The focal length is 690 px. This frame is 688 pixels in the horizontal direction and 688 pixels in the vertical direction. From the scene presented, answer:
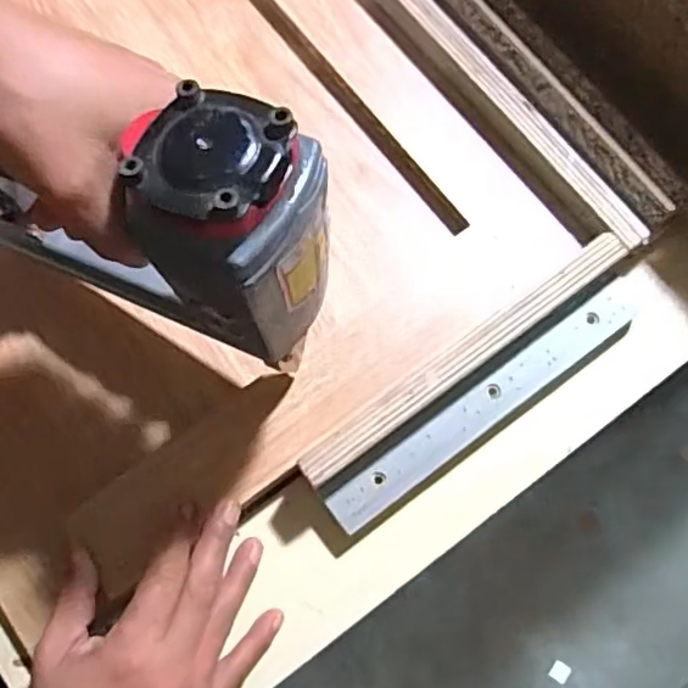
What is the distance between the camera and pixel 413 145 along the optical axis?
1.450ft

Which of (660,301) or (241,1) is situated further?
(241,1)

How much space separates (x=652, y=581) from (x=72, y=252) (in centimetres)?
107.9

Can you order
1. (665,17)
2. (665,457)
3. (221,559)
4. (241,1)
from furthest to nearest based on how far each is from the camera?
(665,457), (241,1), (665,17), (221,559)

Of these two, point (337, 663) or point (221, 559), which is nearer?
point (221, 559)

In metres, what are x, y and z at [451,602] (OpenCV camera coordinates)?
(0.190, 0.457, 1.203)

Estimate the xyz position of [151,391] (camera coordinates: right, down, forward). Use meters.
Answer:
(-0.112, 0.028, 0.402)

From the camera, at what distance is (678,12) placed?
0.403 meters

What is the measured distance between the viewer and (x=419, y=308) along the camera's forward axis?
16.07 inches

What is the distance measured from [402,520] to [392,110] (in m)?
0.257

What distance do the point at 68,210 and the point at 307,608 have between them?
243mm

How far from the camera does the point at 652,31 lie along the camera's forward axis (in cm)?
42.8

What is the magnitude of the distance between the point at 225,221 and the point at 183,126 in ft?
0.134

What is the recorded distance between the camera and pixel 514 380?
39.8 cm

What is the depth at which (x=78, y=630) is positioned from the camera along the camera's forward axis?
13.31 inches

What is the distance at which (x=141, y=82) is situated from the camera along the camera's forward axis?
0.259 meters

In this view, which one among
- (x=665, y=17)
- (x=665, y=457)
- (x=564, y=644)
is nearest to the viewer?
(x=665, y=17)

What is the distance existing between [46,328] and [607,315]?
334 millimetres

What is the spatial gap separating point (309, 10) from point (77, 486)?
334 millimetres

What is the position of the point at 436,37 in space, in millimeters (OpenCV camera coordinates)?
(59, -194, 448)

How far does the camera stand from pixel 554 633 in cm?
110.6

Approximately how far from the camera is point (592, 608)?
3.664ft

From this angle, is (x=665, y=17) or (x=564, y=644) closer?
(x=665, y=17)
